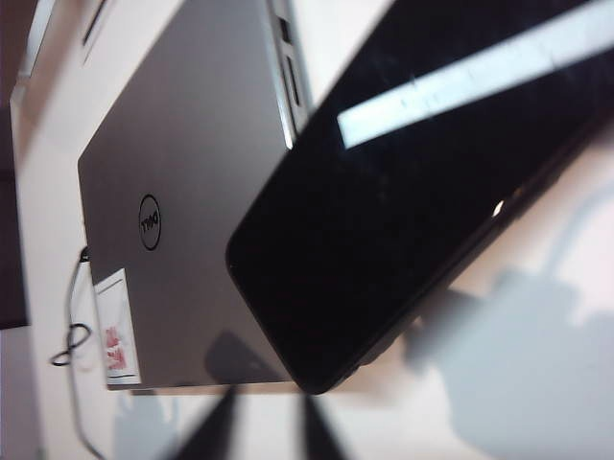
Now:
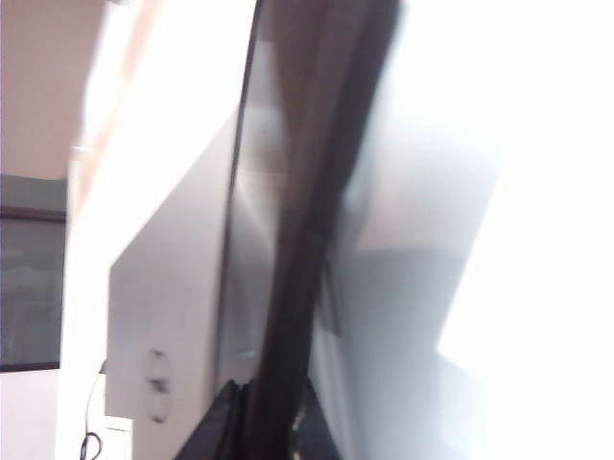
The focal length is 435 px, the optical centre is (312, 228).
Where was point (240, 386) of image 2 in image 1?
on the gripper
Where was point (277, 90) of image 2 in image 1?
out of view
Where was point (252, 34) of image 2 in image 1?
out of view
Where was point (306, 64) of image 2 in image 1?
out of view
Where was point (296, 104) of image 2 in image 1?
out of view
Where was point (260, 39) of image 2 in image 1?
out of view
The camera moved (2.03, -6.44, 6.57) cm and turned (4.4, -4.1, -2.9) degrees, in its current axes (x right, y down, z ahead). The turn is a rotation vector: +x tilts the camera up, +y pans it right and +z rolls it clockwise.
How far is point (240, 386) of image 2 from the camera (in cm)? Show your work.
In image 1: it moves with the camera, so can't triangulate
Depth by eye ≈ 9.3 cm
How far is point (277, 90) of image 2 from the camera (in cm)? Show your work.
In image 1: out of view, so can't triangulate
Depth by eye ≈ 13.0 cm
